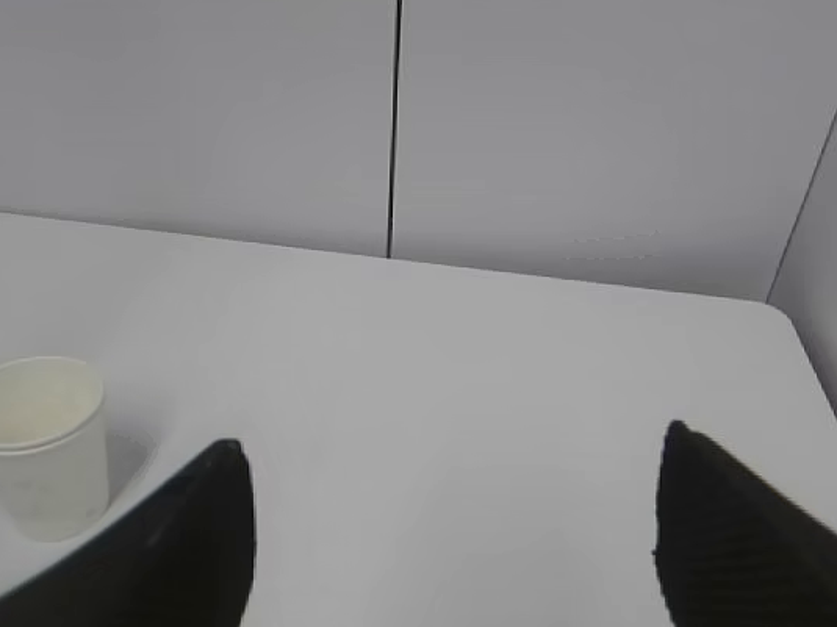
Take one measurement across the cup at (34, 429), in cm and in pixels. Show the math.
Real size ~ 10.6 cm
Edge pixels: (24, 358), (52, 541)
Size in the image = sqrt((52 - 24)**2 + (541 - 358)**2) = 185 px
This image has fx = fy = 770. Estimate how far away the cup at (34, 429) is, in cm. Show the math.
Distance = focal length * real size / size in the image = 770 * 10.6 / 185 = 44.1 cm
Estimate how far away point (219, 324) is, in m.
0.60
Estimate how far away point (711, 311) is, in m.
0.70
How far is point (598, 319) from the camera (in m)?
0.67
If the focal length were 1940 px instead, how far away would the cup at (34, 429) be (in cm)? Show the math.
Distance = focal length * real size / size in the image = 1940 * 10.6 / 185 = 111.2 cm
